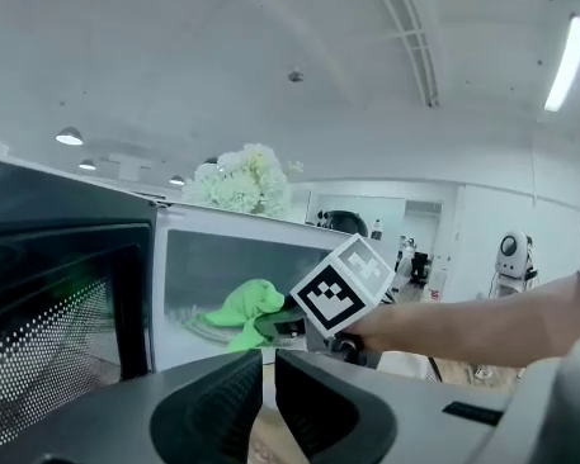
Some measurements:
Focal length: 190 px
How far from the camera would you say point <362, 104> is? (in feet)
10.5 ft

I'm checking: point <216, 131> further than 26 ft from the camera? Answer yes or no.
No

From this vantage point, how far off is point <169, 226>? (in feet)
0.7 ft

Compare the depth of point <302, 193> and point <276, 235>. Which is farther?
Point <302, 193>

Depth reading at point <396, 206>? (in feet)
15.0 ft

